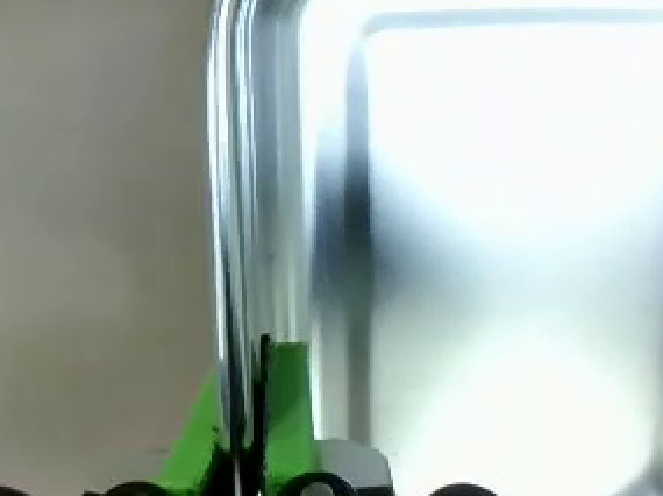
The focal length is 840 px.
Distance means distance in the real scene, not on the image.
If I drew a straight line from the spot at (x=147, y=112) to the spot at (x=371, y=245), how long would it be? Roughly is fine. approx. 5 cm
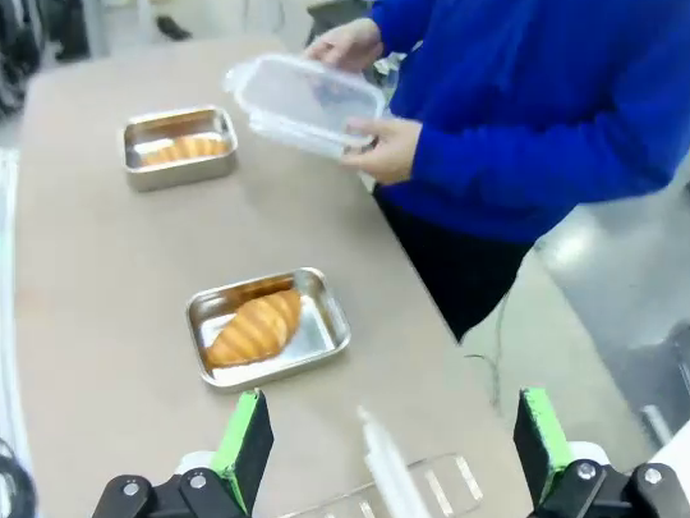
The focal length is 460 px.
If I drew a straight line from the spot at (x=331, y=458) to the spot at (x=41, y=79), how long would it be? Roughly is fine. approx. 96 cm
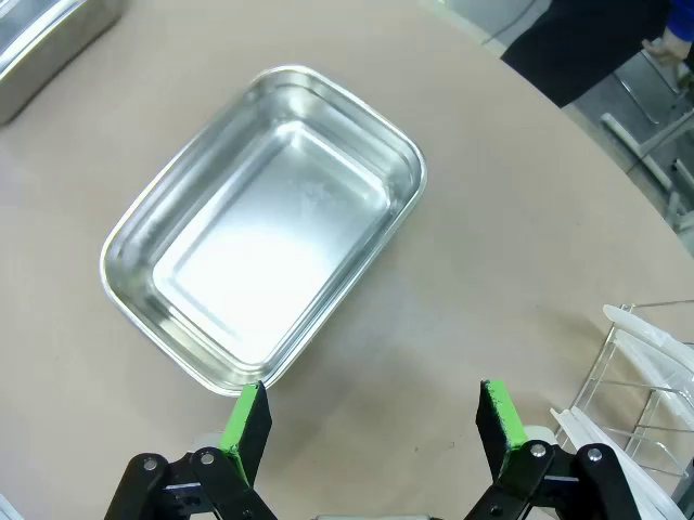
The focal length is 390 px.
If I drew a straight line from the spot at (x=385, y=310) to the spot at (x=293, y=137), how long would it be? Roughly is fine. approx. 14 cm
